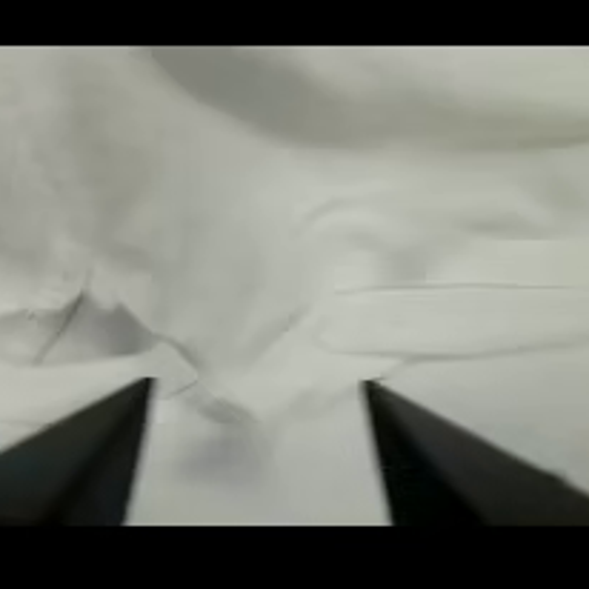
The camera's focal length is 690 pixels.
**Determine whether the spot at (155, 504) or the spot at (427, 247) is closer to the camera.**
the spot at (427, 247)

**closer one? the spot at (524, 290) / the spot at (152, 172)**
the spot at (152, 172)

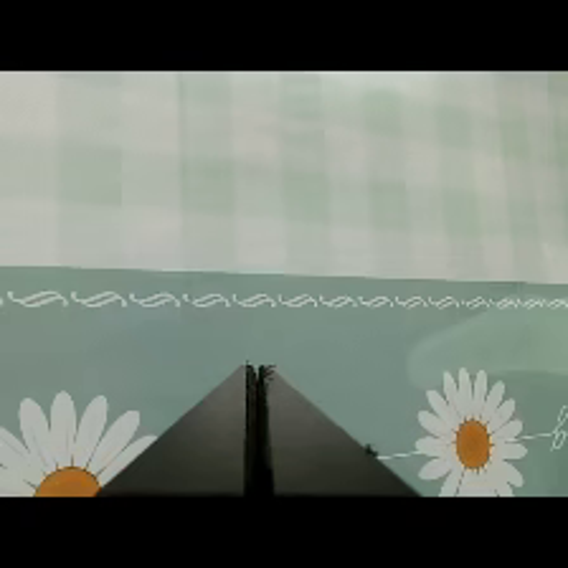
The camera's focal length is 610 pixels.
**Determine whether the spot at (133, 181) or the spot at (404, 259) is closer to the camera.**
the spot at (133, 181)

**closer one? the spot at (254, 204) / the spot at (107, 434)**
the spot at (107, 434)

